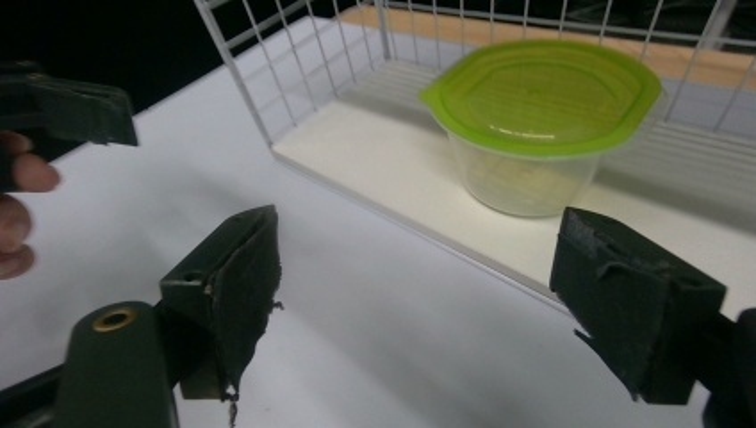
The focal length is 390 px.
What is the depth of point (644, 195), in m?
0.215
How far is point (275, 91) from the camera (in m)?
0.403
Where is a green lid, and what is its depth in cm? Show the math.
Pixel: (542, 98)
Opposite edges: (421, 98), (655, 98)
Apparent span = 655 - 421 = 234 px
True span: about 10.7 cm
Depth = focal length * true span / apparent span = 390 * 10.7 / 234 = 17.8 cm
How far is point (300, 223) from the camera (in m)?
0.270
